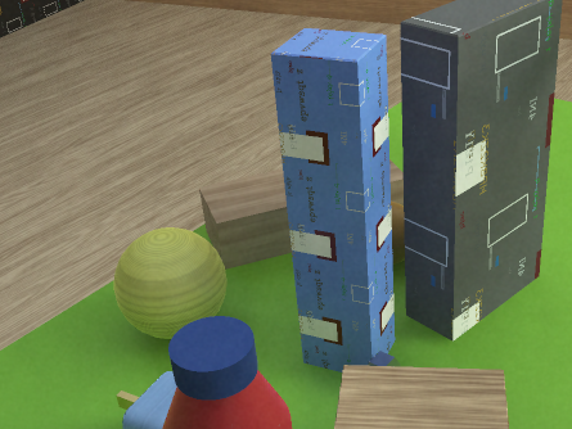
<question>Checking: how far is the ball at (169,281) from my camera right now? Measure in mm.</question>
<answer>Approximately 466mm.</answer>
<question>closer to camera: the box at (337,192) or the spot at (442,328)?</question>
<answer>The box at (337,192).</answer>
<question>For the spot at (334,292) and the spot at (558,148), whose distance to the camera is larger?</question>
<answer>The spot at (558,148).</answer>
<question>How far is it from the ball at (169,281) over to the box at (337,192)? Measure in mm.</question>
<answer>Approximately 122mm.</answer>
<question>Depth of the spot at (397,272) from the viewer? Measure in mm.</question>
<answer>Approximately 543mm.</answer>
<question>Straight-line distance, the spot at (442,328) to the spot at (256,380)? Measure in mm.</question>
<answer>Approximately 211mm.</answer>
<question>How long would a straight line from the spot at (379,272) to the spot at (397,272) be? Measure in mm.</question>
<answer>Approximately 109mm.</answer>
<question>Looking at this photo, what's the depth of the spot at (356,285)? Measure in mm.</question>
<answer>Approximately 426mm.</answer>
